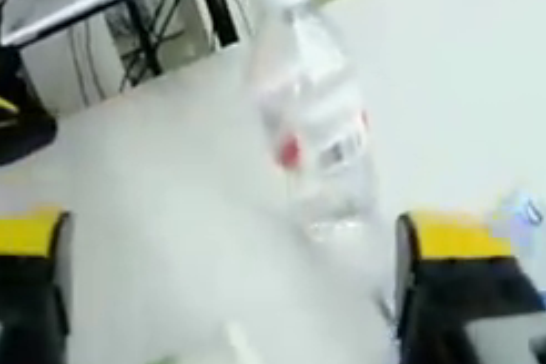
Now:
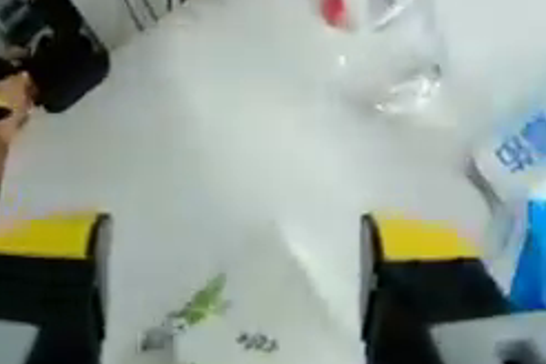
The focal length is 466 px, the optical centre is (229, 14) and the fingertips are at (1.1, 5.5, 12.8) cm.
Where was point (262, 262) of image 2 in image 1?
[205, 348]
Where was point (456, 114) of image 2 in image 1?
[376, 255]
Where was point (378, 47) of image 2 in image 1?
[320, 191]
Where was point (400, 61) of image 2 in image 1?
[336, 204]
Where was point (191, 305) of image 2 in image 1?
out of view
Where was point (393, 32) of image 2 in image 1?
[336, 180]
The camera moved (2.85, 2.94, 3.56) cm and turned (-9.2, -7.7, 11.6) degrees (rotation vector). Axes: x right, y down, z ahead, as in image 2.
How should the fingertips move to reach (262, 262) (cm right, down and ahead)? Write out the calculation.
Same point in image 1: (205, 348)
Lens distortion: too large to triangulate
Estimated depth: about 13.1 cm
Right of the camera: about 1.0 cm
Down from the camera: about 7.8 cm
Offset = (right, down, depth) - fingertips = (1.0, 7.8, 13.1) - (1.1, 5.5, 12.8) = (-0.1, 2.3, 0.3) cm
Is that point where the fingertips would close? no
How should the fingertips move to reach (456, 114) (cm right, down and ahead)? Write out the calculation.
Same point in image 1: (376, 255)
Lens distortion: too large to triangulate
Estimated depth: about 21.7 cm
Right of the camera: about 11.7 cm
Down from the camera: about 5.2 cm
Offset = (right, down, depth) - fingertips = (11.7, 5.2, 21.7) - (1.1, 5.5, 12.8) = (10.6, -0.3, 8.9) cm
Is that point where the fingertips would close? no
